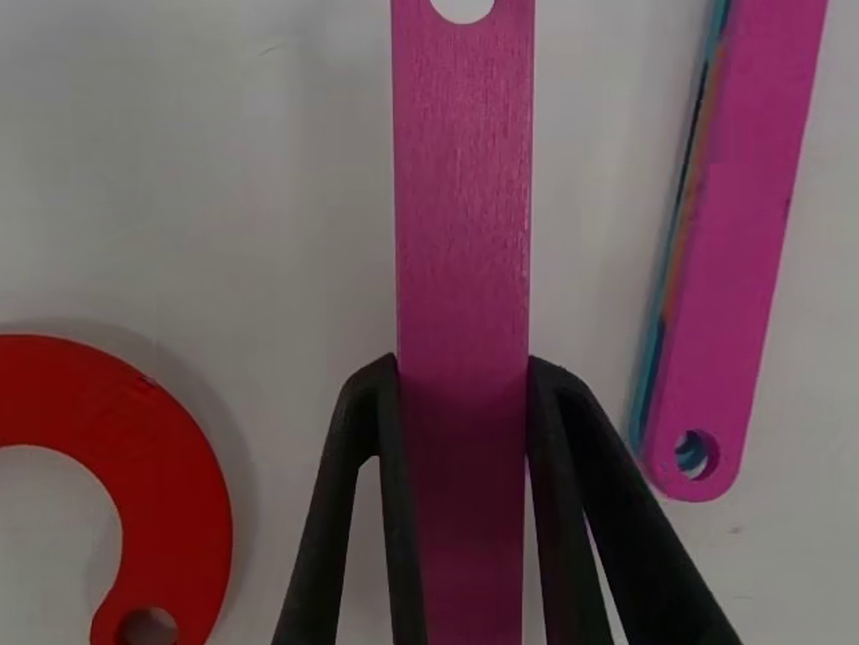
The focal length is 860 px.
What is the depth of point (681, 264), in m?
0.165
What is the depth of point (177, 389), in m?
0.152
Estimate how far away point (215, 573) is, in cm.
14.6
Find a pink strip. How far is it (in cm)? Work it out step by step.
Location: (464, 216)
Endpoints: (400, 379), (525, 379)
Size in pixels = 525 - 400 = 125 px
True size ≈ 1.7 cm
Depth = focal length * true size / size in pixels = 860 * 1.7 / 125 = 11.7 cm
